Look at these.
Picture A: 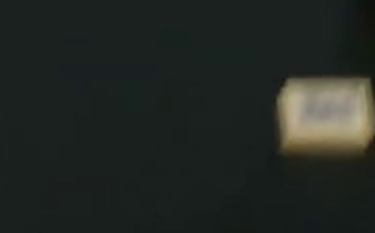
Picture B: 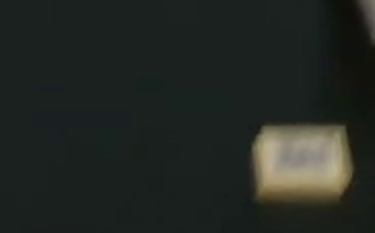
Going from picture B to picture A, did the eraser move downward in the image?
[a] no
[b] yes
a
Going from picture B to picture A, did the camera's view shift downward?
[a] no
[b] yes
b
